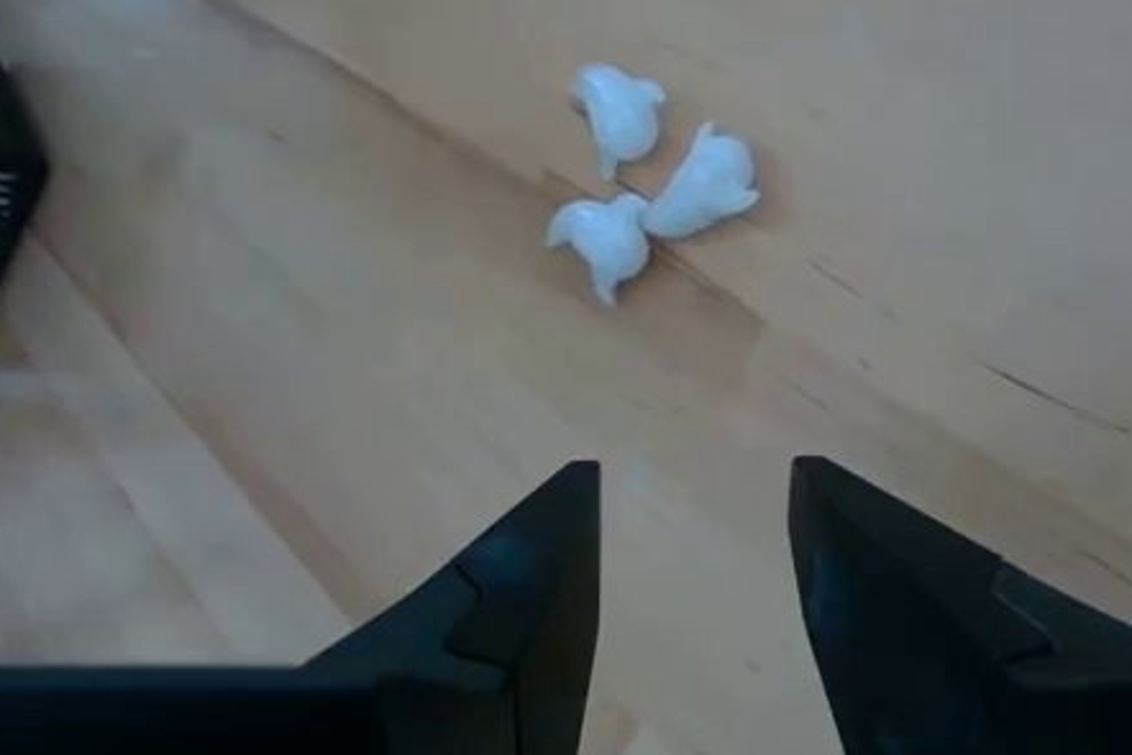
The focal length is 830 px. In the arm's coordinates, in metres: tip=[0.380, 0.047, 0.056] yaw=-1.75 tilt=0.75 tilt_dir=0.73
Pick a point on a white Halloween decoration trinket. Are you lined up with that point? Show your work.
White Halloween decoration trinket: at (592, 223)
Going straight down, the gripper lands at: (869, 460)
Error right in the image ≈ -0.058 m
Error up in the image ≈ 0.051 m
Image right, in the arm's axes = (cos(yaw), sin(yaw)) = (cos(-1.75), sin(-1.75)) = (-0.178, -0.984)
Image up, in the arm's axes = (-sin(yaw), cos(yaw)) = (0.984, -0.178)
Move = error right × image right + error up × image up = -0.058 × (-0.178, -0.984) + 0.051 × (0.984, -0.178) = (0.061, 0.048) m
Goal = tip + move = (0.380, 0.047) + (0.061, 0.048) = (0.441, 0.095) m
Length of the move = √(0.061² + 0.048²) = 0.078 m
Lined up (within 0.02 m)? 0.078 ≥ 0.02, so no
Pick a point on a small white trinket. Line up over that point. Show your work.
Small white trinket: at (621, 98)
Going straight down, the gripper lands at: (869, 460)
Error right in the image ≈ -0.051 m
Error up in the image ≈ 0.079 m
Image right, in the arm's axes = (cos(yaw), sin(yaw)) = (cos(-1.75), sin(-1.75)) = (-0.178, -0.984)
Image up, in the arm's axes = (-sin(yaw), cos(yaw)) = (0.984, -0.178)
Move = error right × image right + error up × image up = -0.051 × (-0.178, -0.984) + 0.079 × (0.984, -0.178) = (0.087, 0.036) m
Goal = tip + move = (0.380, 0.047) + (0.087, 0.036) = (0.467, 0.083) m
Length of the move = √(0.087² + 0.036²) = 0.094 m
Lined up before the move (within 0.02 m)? 0.094 ≥ 0.02, so no
